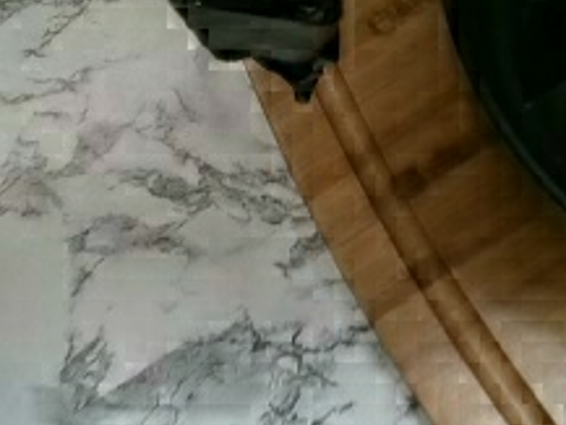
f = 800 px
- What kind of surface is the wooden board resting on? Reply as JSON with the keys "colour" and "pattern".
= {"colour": "white", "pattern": "grey marble-like veins"}
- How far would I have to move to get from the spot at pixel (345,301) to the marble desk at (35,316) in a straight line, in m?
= 0.093
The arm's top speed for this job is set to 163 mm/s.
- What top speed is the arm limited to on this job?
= 163 mm/s
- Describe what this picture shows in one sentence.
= A brown wooden board with a groove near its edge lies on a white, marble-patterned surface, with a dark gripper part at the top and a dark curved object at the right.
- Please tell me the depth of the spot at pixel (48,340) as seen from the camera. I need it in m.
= 0.238
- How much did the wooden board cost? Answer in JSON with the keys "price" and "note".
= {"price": null, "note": "The photo doesn't show what the board cost, so I can't tell."}
